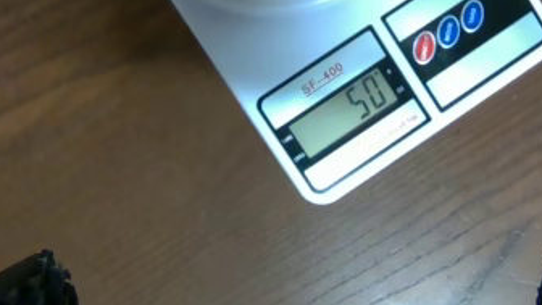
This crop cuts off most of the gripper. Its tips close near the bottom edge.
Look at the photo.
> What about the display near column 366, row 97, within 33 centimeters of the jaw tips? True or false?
true
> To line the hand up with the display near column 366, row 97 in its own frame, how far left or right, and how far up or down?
right: 2.9 centimeters, down: 3.5 centimeters
